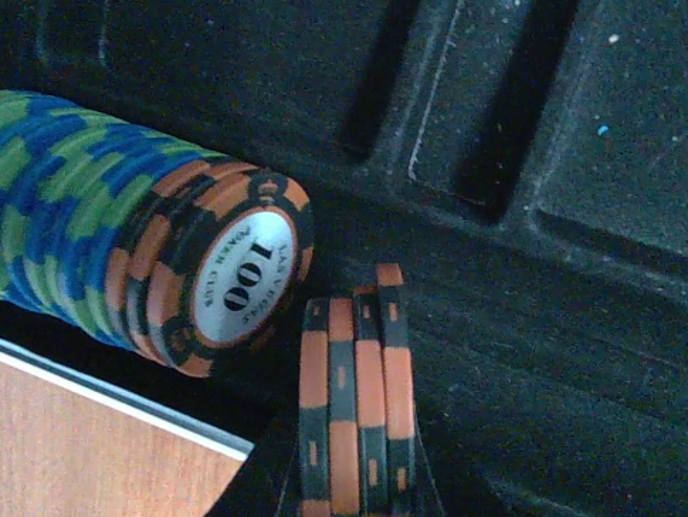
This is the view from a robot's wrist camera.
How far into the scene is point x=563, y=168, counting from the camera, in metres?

0.101m.

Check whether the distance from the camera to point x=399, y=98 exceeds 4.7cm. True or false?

True.

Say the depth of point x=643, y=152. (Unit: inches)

I'd estimate 3.8in.

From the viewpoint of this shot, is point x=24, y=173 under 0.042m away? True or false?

False.

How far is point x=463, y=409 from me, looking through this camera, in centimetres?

I'd estimate 11.5cm.

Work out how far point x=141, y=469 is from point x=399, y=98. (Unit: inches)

4.8in or so.

